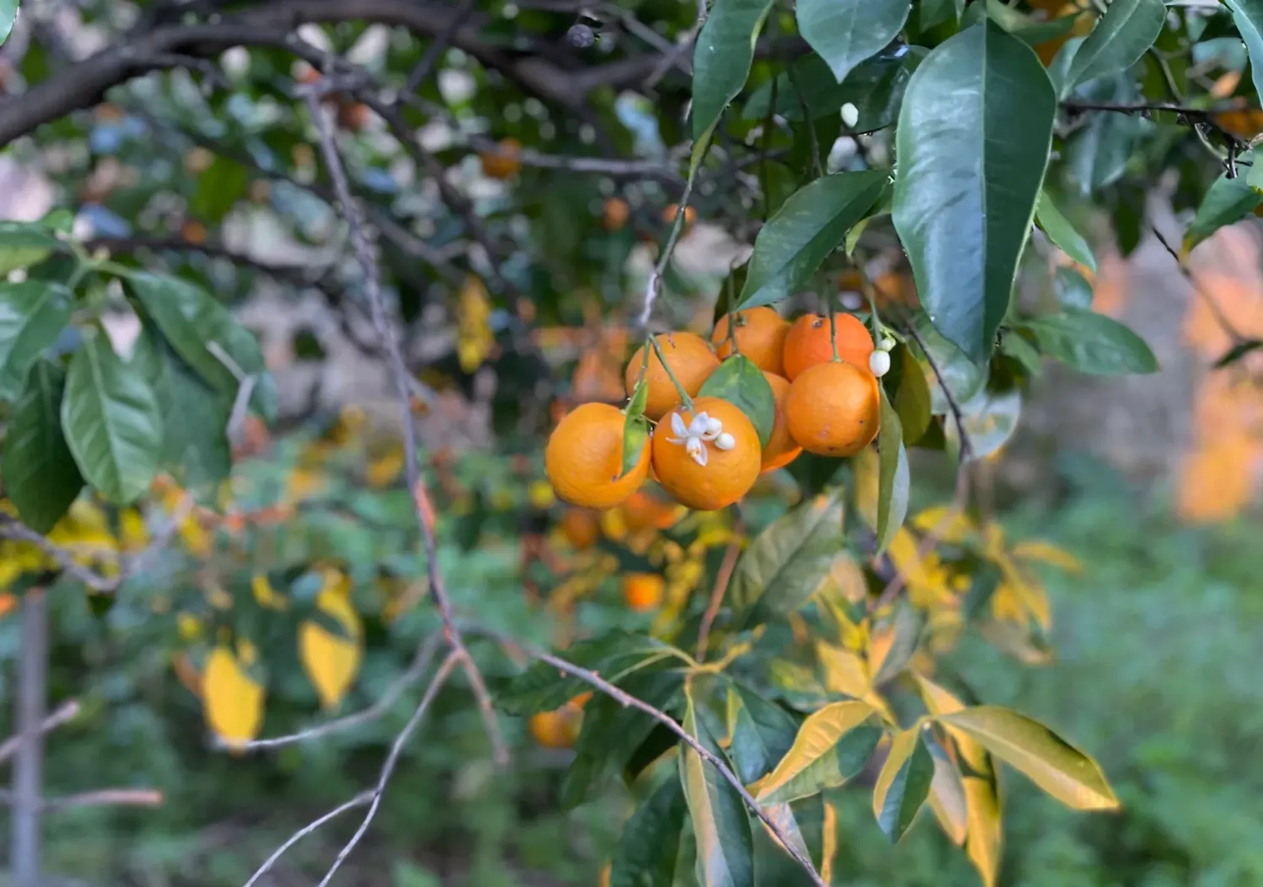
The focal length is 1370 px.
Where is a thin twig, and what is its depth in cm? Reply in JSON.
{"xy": [404, 417], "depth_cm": 94.8}
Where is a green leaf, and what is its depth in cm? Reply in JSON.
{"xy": [971, 177], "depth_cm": 57.5}
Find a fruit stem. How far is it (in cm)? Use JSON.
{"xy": [671, 374], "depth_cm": 66.6}
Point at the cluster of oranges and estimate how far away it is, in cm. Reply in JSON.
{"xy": [719, 426], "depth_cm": 64.6}
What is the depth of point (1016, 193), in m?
0.562
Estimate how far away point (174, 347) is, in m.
0.980
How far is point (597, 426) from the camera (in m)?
0.693
